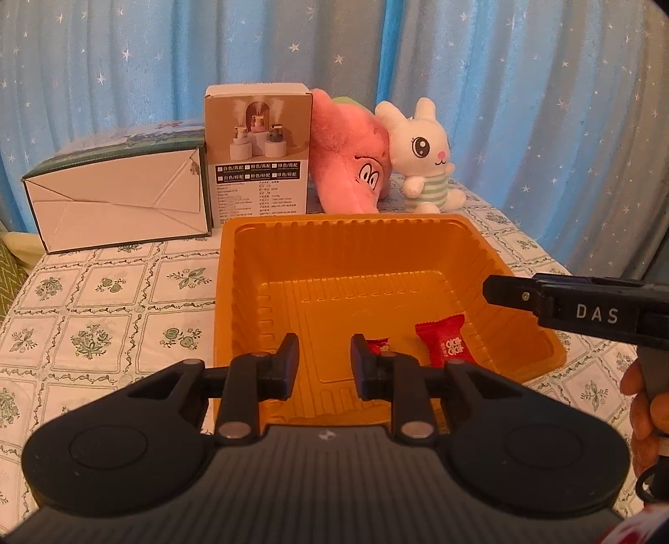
The scene depth at the larger candy at x=445, y=345 is 251 millimeters.
The scene depth at the white folded carton at x=117, y=201 is 328 millimeters.
The scene depth at the white rabbit plush at x=422, y=155 is 402 millimeters.
The scene depth at the pink star plush at x=351, y=155 is 417 millimeters.
The scene depth at the orange plastic tray at x=335, y=251 is 325 millimeters.
The scene depth at pixel x=434, y=257 is 355 millimeters.
Seen from the camera, the humidifier box at x=259, y=151 lies at a depth of 369 millimeters.
In camera coordinates, pixel x=256, y=85 has a depth of 359 millimeters.
